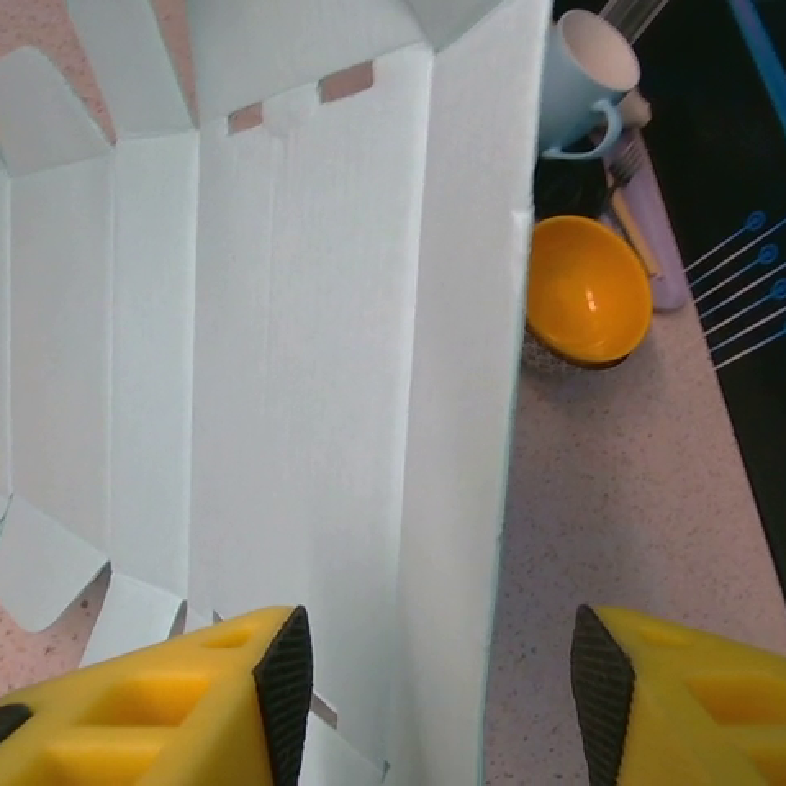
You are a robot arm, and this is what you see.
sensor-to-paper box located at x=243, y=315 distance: 0.17 meters.
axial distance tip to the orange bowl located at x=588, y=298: 0.41 meters.
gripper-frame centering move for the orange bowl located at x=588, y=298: Right: 0.12 meters, then down: 0.08 meters.
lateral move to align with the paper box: Left: 0.05 meters.
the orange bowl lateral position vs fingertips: Right: 0.12 meters.
